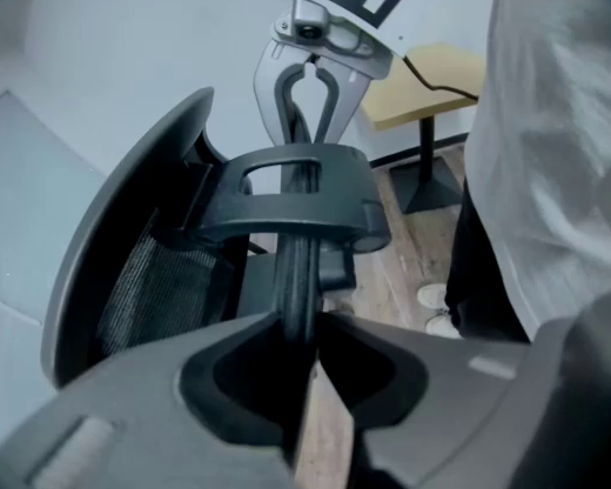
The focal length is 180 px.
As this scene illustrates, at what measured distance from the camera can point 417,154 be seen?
1029 mm

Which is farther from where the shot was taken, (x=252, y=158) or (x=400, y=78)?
(x=400, y=78)

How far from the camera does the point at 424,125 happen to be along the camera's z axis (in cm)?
60.1

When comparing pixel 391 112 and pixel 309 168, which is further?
pixel 391 112

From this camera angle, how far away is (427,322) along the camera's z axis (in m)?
0.71

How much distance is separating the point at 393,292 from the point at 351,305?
0.21m

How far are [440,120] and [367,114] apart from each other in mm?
923

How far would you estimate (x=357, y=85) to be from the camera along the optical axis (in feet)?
0.38

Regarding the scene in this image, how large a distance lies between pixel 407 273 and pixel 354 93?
2.950ft

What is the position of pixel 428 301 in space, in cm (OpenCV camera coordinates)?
(56.4, 26.8, 72.9)

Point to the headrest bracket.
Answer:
(291,193)

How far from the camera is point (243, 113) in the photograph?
75.7 cm

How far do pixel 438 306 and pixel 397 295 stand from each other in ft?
0.65

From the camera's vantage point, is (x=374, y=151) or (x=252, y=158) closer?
(x=252, y=158)

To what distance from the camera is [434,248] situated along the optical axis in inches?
32.08

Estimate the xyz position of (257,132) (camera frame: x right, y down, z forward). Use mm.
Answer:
(-262, -636, 864)

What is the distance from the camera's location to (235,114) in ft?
2.48

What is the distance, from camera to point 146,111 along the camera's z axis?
0.60 m
